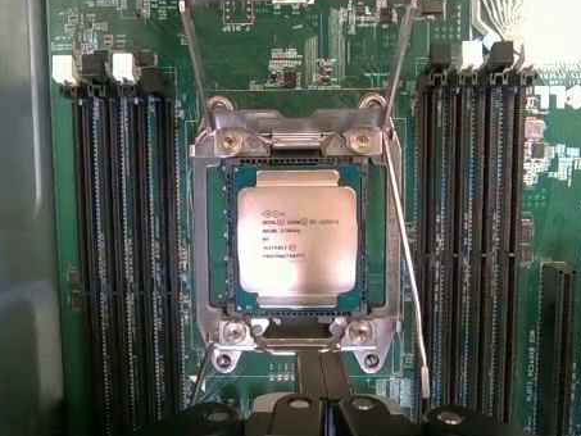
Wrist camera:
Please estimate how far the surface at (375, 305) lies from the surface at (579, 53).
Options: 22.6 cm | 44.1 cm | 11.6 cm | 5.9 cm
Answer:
11.6 cm
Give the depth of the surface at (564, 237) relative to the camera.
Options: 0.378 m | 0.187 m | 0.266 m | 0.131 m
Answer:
0.187 m
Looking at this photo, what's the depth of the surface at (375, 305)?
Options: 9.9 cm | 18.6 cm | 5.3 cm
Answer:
18.6 cm
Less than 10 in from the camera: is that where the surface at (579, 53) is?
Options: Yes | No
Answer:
Yes
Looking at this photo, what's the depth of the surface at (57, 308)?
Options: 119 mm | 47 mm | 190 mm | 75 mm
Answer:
190 mm
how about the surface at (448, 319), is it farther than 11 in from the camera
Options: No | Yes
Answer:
No
